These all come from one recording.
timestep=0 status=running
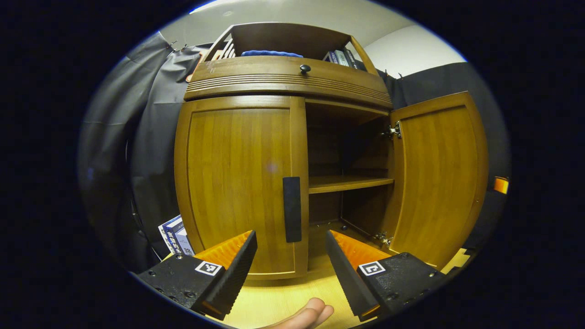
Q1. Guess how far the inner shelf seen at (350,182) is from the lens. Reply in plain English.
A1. The range from the camera to the inner shelf seen at (350,182) is 34.0 cm.

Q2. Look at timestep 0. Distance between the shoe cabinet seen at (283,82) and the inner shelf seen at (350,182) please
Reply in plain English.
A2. Measured point to point, the shoe cabinet seen at (283,82) and the inner shelf seen at (350,182) are 30.6 cm apart.

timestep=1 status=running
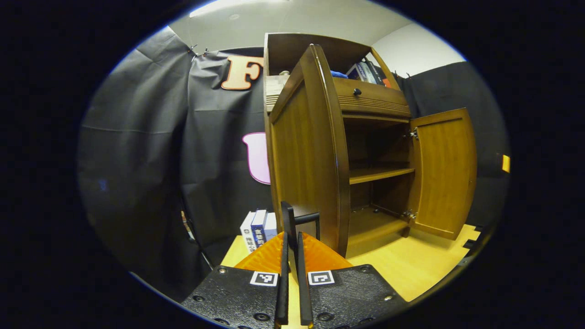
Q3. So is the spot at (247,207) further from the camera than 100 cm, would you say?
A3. No

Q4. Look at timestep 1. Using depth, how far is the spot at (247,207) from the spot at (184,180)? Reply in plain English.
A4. As the crow flies, the spot at (247,207) to the spot at (184,180) is 35.5 cm.

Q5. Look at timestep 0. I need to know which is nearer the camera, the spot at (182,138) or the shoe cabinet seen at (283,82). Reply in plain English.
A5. Of the two, the spot at (182,138) and the shoe cabinet seen at (283,82), the one nearest the camera is the spot at (182,138).

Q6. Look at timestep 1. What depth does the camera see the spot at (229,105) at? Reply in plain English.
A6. The camera sees the spot at (229,105) at a depth of 62.9 cm.

